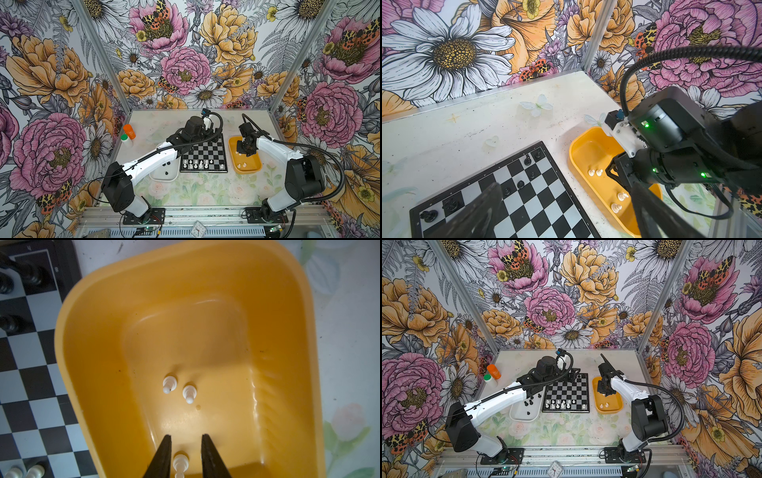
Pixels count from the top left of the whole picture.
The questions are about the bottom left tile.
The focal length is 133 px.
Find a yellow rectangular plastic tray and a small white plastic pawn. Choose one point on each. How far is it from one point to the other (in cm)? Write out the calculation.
Yellow rectangular plastic tray: at (82, 343), depth ≈ 9.8 cm
Small white plastic pawn: at (180, 463), depth ≈ 16.0 cm
Gap in the image plane ≈ 14.3 cm
Depth gap = 16.0 - 9.8 = 6.2 cm
Total distance = √(gap in the image plane² + depth gap²) = √(14.3² + 6.2²) = 15.6 cm
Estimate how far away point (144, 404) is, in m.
0.157
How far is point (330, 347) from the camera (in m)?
0.148
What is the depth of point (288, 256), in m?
0.076
